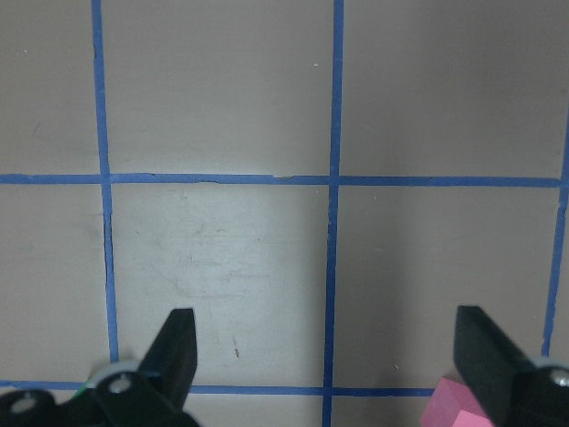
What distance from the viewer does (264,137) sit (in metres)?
0.444

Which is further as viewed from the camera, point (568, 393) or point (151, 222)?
point (151, 222)

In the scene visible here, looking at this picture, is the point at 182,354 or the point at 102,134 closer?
the point at 182,354

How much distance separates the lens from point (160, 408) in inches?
3.45

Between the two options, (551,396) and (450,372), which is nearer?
(551,396)

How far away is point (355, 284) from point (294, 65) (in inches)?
9.33

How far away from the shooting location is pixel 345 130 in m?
0.440

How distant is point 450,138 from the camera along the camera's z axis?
43.7 centimetres

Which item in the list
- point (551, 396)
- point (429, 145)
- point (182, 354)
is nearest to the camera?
point (551, 396)

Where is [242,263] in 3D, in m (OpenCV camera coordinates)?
(-0.045, 0.054, 0.467)

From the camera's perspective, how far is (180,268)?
470mm

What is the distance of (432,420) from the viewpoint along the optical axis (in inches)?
18.23

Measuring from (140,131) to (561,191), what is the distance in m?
0.440

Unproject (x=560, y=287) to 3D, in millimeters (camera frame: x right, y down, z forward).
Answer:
(297, 80, 459)

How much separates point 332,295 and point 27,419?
39.7 cm

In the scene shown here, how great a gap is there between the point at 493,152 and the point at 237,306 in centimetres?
31.5

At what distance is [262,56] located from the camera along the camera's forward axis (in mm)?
431

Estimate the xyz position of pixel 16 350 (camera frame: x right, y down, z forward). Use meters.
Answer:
(-0.302, 0.154, 0.491)

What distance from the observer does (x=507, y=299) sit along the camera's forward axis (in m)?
0.463

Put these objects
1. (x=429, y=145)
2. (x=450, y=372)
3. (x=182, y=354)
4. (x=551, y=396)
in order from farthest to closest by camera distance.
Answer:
1. (x=450, y=372)
2. (x=429, y=145)
3. (x=182, y=354)
4. (x=551, y=396)

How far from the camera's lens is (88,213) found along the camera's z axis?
1.518 ft

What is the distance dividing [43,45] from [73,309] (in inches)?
10.92

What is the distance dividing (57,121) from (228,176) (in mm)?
183
